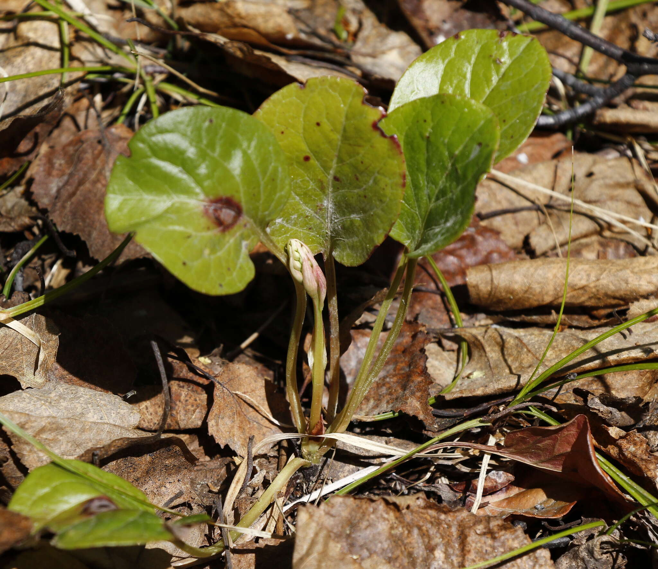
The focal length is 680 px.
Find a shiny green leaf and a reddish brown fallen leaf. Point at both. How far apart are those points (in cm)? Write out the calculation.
Shiny green leaf: pixel (334, 169), depth ≈ 13.0 cm
Reddish brown fallen leaf: pixel (555, 453), depth ≈ 13.8 cm
Offset in the image plane ≈ 7.2 cm
Depth offset = 13.8 − 13.0 = 0.8 cm
Total distance = √(offset in the image plane² + depth offset²) = √(7.2² + 0.8²) = 7.2 cm
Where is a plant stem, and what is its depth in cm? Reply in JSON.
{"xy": [384, 352], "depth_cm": 13.9}
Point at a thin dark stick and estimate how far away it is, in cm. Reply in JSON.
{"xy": [164, 387], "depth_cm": 14.4}
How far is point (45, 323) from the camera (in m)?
0.151
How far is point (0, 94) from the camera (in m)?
0.189
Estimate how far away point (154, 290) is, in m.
0.178
